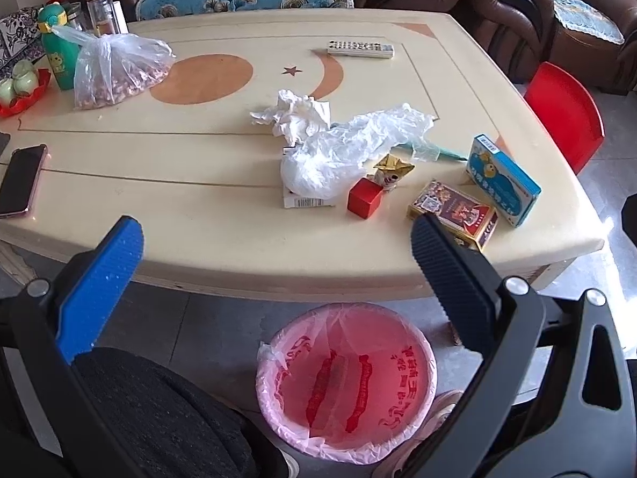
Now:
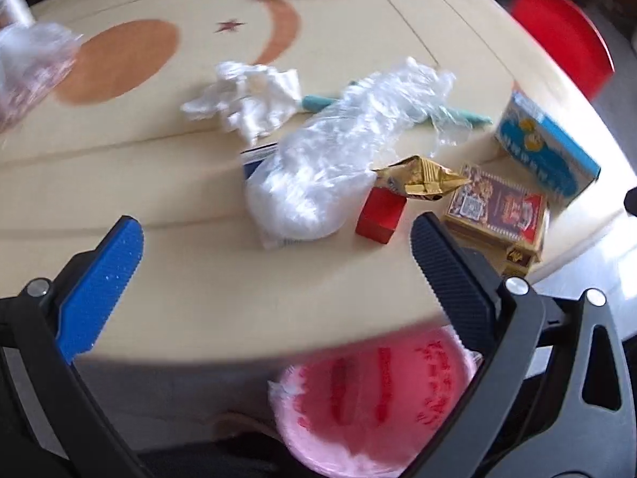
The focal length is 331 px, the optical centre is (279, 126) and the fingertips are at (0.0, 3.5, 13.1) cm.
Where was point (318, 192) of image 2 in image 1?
[324, 168]
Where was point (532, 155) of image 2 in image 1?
[489, 181]
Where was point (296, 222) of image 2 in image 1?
[307, 182]
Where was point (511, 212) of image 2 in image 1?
[460, 212]
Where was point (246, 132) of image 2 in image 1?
[290, 137]
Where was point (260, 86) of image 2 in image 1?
[303, 111]
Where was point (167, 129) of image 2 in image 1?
[235, 129]
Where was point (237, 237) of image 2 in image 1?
[267, 197]
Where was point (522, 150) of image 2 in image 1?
[483, 178]
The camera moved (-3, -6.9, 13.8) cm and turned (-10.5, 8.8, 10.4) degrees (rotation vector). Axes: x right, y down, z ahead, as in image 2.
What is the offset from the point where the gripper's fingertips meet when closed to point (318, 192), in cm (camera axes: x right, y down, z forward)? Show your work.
In image 1: (324, 168)
Lens distortion: small
Corrected for the turn = (324, 168) rotated by (10.5, -8.8, -10.4) degrees = (274, 103)
Disparity in y = 103 − 192 = -89 px
Pixels from centre = 103 − 126 = -23 px
Depth = (focal length × move down − pixels from centre × move ahead) ÷ disparity = (331 × (-6.9) − (-23) × 13.8) ÷ (-89) = (-2283.9 − (-317.4)) ÷ (-89) = -1966.5 ÷ (-89) = 22.1 cm
Right of the camera = (x − centre x) × depth ÷ focal length = (318 − 279) × 22.1 ÷ 331 = 2.6 cm
Down from the camera = (y − centre y) × depth ÷ focal length = (192 − 126) × 22.1 ÷ 331 = 4.4 cm
From the fingertips = (right, down, depth) − fingertips = (2.6, 4.4, 22.1) − (0.0, 3.5, 13.1) = (2.6, 0.9, 9.0) cm
Would the fingertips close on that exact spot? no
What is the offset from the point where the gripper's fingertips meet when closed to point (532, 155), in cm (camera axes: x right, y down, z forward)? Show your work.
In image 1: (489, 181)
Lens distortion: too large to triangulate
Depth by eye ≈ 23.8 cm
Right of the camera ≈ 23.3 cm
Down from the camera ≈ 2.6 cm
From the fingertips = (right, down, depth) − fingertips = (23.3, 2.6, 23.8) − (0.0, 3.5, 13.1) = (23.3, -0.9, 10.7) cm
Would the fingertips close on that exact spot? no
